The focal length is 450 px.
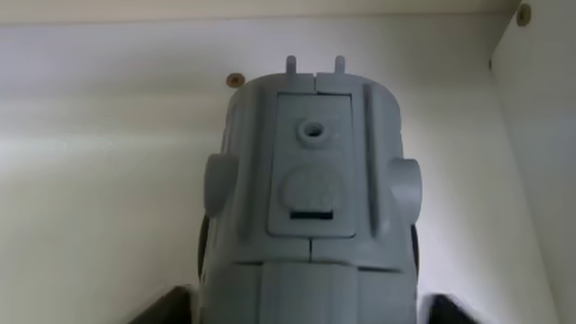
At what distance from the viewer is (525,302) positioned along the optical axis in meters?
0.140

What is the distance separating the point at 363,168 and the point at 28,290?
120 mm

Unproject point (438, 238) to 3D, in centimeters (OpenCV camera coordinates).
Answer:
(5.1, 2.6, 15.1)

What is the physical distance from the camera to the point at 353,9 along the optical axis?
0.198 meters

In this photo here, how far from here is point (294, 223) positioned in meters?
0.084

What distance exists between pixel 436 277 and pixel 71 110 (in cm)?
15.1

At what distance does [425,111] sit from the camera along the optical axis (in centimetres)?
17.7

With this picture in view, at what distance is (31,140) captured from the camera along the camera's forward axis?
0.565 feet

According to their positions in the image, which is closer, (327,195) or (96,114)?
(327,195)

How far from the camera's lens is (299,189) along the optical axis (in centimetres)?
8.7

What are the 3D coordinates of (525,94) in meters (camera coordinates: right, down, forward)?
(0.088, -0.025, 0.168)

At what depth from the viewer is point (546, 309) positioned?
139 millimetres

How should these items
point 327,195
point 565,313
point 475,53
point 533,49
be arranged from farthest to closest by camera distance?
point 475,53 → point 533,49 → point 565,313 → point 327,195

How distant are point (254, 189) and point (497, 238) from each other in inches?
4.00

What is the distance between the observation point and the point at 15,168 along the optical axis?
166 millimetres

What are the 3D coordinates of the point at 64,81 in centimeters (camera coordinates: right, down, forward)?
(-9.3, -3.3, 18.6)

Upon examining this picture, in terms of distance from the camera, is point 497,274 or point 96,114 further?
point 96,114

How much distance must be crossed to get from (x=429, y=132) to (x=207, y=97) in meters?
0.089

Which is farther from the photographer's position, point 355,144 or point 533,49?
point 533,49

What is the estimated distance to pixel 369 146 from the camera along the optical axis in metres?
0.094

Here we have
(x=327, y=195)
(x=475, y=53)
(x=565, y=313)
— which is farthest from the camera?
(x=475, y=53)

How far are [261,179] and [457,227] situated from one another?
0.301ft

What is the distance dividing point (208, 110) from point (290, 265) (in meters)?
0.111
